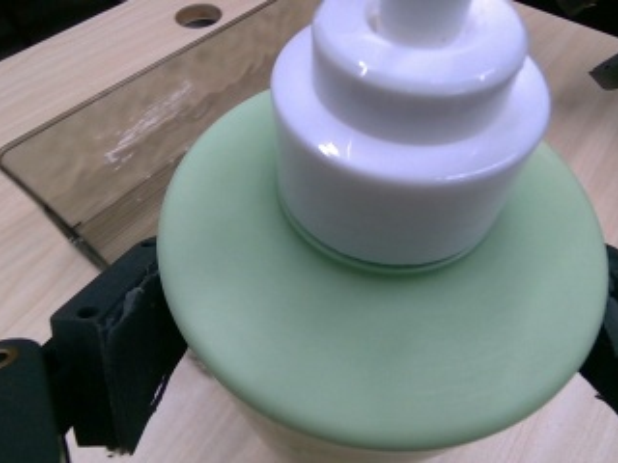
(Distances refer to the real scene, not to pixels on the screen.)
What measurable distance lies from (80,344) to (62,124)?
8.81 inches

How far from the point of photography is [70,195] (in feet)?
0.91

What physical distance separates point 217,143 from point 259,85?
11.71 inches

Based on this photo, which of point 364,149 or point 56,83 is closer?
point 364,149

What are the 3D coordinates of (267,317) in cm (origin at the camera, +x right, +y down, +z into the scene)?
(-0.6, 1.3, 6.5)

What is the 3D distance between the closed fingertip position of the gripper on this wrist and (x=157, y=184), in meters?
0.24

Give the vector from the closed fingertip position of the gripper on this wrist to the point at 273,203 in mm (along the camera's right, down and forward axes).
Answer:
(-21, -12, -39)

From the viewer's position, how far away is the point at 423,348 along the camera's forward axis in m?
0.06

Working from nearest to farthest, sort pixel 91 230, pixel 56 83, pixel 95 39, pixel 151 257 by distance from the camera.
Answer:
pixel 151 257 → pixel 91 230 → pixel 56 83 → pixel 95 39

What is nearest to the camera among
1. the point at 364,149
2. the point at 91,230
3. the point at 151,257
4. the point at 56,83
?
the point at 364,149

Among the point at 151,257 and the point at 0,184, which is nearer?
the point at 151,257

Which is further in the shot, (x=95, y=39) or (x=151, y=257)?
(x=95, y=39)

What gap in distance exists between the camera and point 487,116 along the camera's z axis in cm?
5.1

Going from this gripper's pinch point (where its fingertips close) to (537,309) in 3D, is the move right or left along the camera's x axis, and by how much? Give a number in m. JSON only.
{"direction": "right", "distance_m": 0.021}

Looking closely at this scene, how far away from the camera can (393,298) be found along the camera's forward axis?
2.54 inches

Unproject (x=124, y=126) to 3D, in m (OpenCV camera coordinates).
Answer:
(-0.121, -0.069, 0.280)

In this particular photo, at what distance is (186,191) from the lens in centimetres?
7.8

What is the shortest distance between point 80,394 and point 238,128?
55 millimetres

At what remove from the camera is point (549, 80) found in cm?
38.8

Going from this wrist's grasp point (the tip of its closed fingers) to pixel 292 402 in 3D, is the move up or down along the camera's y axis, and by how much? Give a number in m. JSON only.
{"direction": "down", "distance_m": 0.017}

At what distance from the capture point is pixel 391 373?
0.196 ft

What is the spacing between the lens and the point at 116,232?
0.958ft

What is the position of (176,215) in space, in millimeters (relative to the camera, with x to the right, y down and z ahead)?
(-23, -3, 76)

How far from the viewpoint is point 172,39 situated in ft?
1.41

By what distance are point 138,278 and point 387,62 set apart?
0.184ft

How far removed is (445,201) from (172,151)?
0.999 ft
